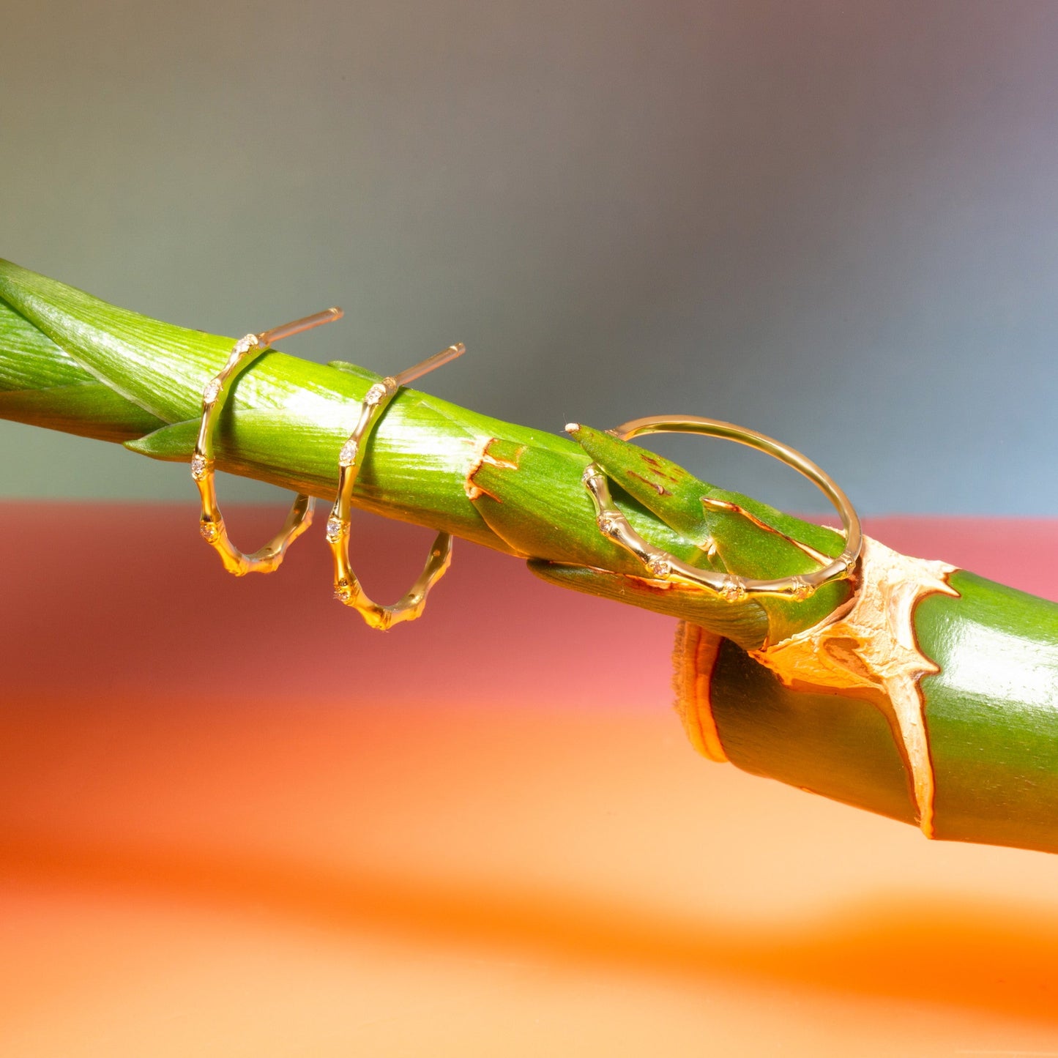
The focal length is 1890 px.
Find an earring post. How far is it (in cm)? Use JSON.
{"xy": [299, 326], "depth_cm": 13.9}
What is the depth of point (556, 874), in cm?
16.5
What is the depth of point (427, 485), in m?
0.132
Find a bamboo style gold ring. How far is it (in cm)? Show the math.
Location: (710, 578)
Endpoints: (585, 476), (858, 554)
Apparent size = √((858 - 585)² + (554 - 476)²) = 284 px
True size ≈ 1.9 cm
Distance from the camera = focal length × true size / apparent size = 1890 × 1.9 / 284 = 12.6 cm
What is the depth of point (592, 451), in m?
0.127
